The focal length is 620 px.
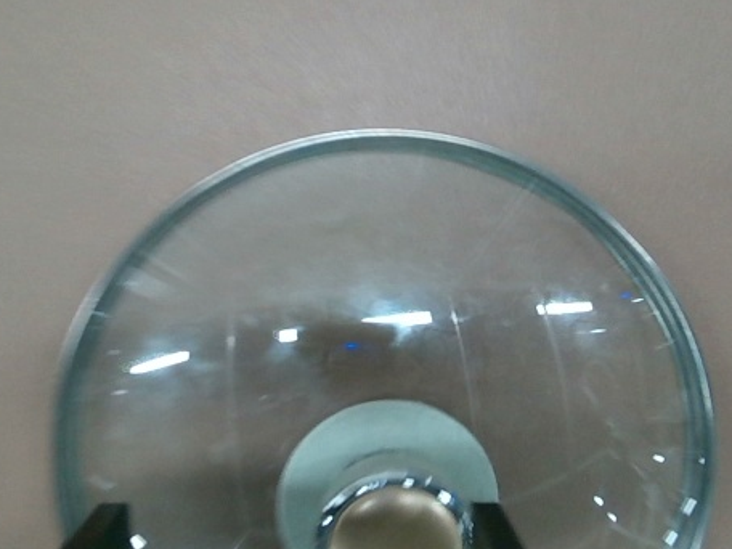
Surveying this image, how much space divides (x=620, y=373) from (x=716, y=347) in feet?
0.121

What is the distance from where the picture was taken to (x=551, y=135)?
0.226m

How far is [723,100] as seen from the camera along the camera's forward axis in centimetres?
22.7

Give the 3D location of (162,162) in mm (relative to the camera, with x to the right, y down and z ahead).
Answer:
(-73, -40, 222)

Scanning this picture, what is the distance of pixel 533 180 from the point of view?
226mm

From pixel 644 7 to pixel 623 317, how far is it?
4.34 inches

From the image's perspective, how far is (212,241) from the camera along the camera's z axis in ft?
0.736

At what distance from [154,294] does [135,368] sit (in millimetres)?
29

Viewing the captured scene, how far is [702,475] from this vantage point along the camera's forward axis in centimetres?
23.4

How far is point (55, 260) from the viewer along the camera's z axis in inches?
8.78

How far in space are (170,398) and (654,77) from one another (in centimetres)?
21.0

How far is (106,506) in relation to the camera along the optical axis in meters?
0.144

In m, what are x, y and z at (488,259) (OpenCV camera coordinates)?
(0.044, -0.005, 0.228)

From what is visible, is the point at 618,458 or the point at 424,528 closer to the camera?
the point at 424,528

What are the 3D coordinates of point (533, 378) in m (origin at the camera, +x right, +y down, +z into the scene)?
(0.062, 0.038, 0.231)

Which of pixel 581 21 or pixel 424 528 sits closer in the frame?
pixel 424 528

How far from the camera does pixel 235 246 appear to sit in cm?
22.5

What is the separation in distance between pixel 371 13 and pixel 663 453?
0.193 meters

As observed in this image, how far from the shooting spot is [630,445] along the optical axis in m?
0.234

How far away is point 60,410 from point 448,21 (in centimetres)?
20.0
